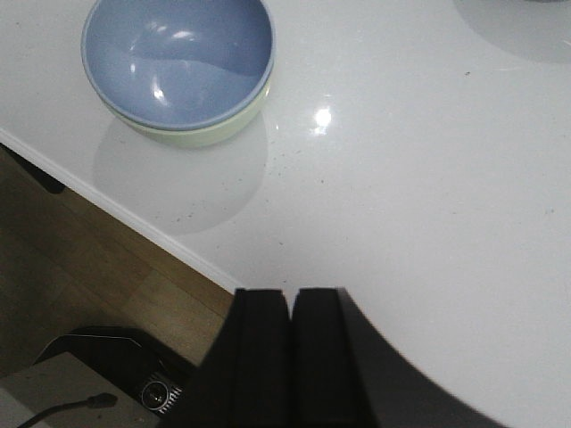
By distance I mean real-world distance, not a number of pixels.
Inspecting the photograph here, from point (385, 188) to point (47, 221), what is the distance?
3.445 feet

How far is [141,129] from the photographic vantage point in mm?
302

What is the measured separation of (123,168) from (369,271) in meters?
0.21

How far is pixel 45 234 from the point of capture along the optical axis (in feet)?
3.70

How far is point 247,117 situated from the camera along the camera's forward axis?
0.32 m

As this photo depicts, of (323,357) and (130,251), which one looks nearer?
(323,357)

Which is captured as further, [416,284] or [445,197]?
[445,197]

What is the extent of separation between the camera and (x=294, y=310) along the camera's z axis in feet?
0.34

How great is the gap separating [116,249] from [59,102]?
2.606ft

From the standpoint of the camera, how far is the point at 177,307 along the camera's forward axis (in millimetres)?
1057

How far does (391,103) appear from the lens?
0.38 m

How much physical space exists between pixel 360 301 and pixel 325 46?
0.23 metres

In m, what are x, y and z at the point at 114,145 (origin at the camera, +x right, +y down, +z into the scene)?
(-0.138, -0.048, 0.363)

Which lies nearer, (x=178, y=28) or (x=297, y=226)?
(x=297, y=226)

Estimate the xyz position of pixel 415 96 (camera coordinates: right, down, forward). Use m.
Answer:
(0.115, -0.093, 0.383)

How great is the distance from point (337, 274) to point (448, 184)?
117 millimetres

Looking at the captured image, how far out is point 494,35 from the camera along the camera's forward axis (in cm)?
40.8

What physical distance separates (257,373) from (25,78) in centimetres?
40.4

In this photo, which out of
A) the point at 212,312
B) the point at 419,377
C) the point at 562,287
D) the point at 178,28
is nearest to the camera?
the point at 419,377

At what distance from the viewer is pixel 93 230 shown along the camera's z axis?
3.710 feet

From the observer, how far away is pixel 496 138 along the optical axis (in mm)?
367

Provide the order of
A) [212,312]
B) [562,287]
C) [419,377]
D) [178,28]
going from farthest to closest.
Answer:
[212,312] → [178,28] → [562,287] → [419,377]

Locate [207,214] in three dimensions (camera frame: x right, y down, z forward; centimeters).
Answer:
(-5.8, 0.8, 34.1)
